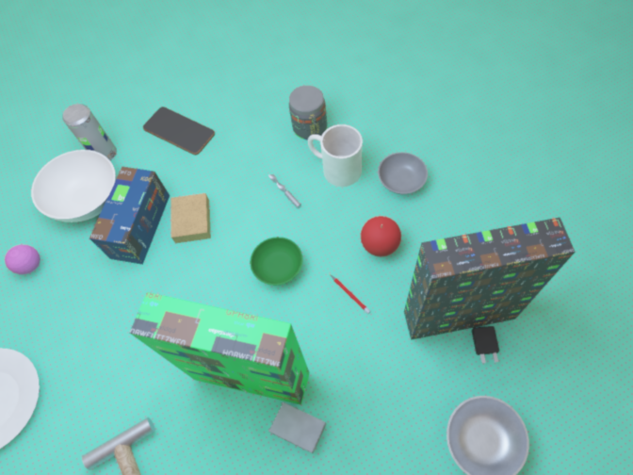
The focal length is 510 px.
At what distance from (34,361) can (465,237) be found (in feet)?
2.560

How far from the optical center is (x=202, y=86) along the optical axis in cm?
122.1

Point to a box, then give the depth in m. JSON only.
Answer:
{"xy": [224, 347], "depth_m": 0.639}

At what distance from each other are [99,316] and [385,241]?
545 mm

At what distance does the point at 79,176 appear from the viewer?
1.110 meters

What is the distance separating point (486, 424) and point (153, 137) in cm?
89.3

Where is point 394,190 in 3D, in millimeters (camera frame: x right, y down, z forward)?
(157, -94, 1024)

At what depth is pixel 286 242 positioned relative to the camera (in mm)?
997

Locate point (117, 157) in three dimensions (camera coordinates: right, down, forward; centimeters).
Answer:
(-42.6, -17.1, 114.2)

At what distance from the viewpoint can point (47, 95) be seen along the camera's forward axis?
1236mm

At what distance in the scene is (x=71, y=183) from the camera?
3.630 feet

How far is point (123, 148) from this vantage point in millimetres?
1153

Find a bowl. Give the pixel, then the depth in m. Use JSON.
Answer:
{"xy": [73, 186], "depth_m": 1.108}

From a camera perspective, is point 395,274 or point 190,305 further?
point 395,274

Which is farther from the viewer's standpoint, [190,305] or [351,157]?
[351,157]

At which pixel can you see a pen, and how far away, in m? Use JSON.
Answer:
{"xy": [350, 294], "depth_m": 0.954}

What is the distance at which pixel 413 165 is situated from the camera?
1.069m

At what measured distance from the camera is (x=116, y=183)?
100.1cm

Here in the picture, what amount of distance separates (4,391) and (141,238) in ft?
1.119
